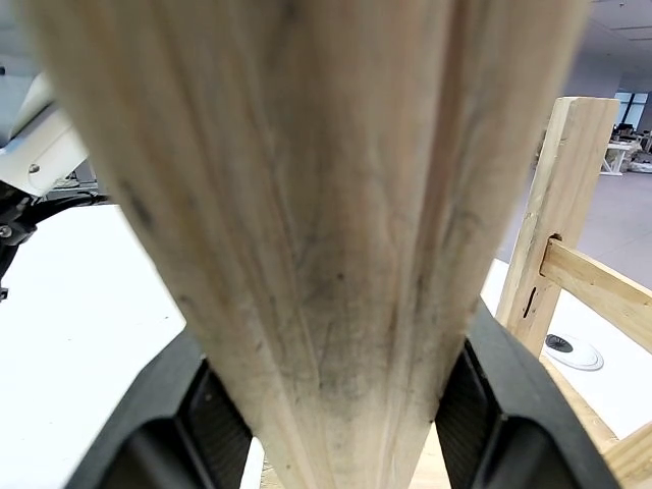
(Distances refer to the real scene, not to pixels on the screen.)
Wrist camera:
* **pixel [202, 230] distance from pixel [571, 222]:** 26 cm
* **camera depth of pixel [337, 435]:** 7 cm
* **range to pixel [533, 362]:** 6 cm
* **straight-line distance pixel [31, 406] to pixel [585, 272]:** 42 cm
* **camera-nearest of pixel [202, 230] and pixel [31, 406]:** pixel [202, 230]
* **pixel [585, 272] depth value:** 20 cm
* **range to pixel [567, 216]:** 22 cm
* **pixel [571, 222] distance to camera:** 22 cm
